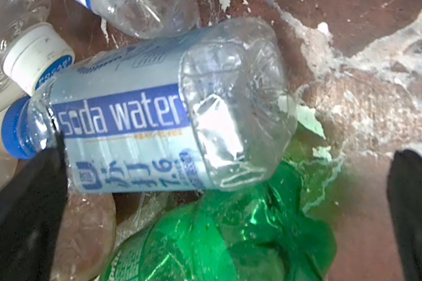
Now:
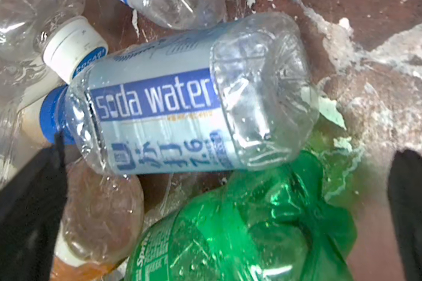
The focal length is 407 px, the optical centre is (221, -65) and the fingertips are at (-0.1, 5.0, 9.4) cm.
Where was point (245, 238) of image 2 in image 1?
[219, 261]
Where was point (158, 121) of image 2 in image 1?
[124, 139]
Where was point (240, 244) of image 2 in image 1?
[213, 269]
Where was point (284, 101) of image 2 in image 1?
[259, 112]
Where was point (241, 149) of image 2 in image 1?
[213, 169]
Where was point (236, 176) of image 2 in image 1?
[210, 194]
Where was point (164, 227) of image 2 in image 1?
[135, 246]
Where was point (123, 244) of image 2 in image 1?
[93, 262]
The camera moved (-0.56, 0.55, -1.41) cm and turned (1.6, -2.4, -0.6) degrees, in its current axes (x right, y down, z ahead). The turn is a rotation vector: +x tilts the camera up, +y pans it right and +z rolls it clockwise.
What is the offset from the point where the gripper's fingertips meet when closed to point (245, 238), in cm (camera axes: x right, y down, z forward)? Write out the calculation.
Same point in image 1: (219, 261)
Lens distortion: small
Without the rotation = (219, 261) rotated by (-1.6, 2.4, 0.6) degrees = (233, 280)
Shift in y = 280 - 238 = 42 px
Pixels from centre = 280 - (-65) = 345 px
Depth = (focal length * move down - pixels from centre * move ahead) / shift = (407 * 0.55 - 345 * (-1.41)) / 42 = (223.85 - (-486.45)) / 42 = 710.3 / 42 = 16.9 cm
Right of the camera ≈ 1.0 cm
Down from the camera ≈ 11.8 cm
Offset = (right, down, depth) - fingertips = (1.0, 11.8, 16.9) - (-0.1, 5.0, 9.4) = (1.1, 6.8, 7.5) cm
If I closed now, would that point be between the fingertips? no
